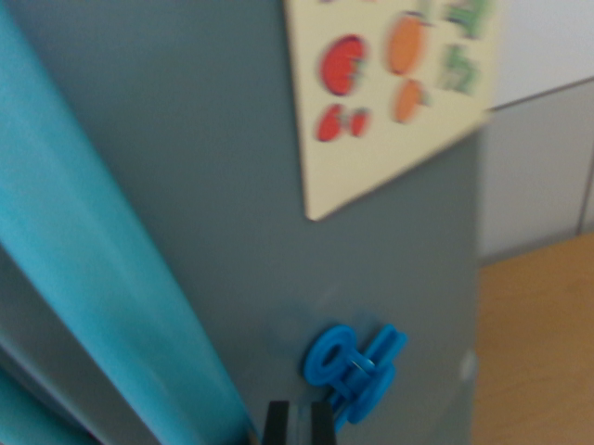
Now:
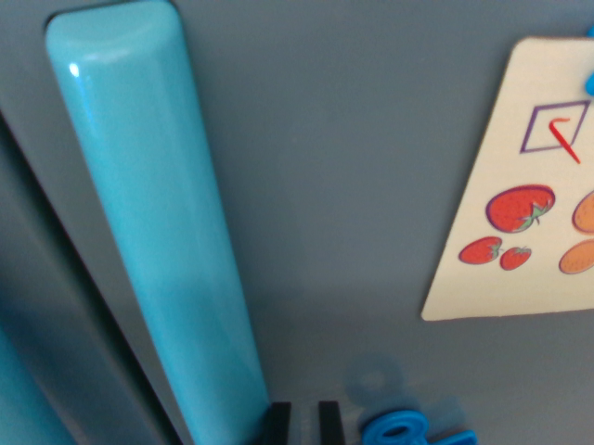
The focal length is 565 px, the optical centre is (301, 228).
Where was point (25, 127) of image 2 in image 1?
out of view
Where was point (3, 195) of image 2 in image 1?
out of view
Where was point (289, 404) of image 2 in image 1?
on the gripper
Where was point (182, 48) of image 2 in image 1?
out of view
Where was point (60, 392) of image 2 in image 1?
out of view
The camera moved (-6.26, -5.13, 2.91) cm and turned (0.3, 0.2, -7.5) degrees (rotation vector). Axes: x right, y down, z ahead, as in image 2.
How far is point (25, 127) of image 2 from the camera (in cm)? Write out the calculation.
Match in image 1: out of view, so can't triangulate
Estimated depth ≈ 10.6 cm
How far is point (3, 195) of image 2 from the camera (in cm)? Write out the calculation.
Match in image 1: out of view, so can't triangulate
Estimated depth ≈ 11.3 cm
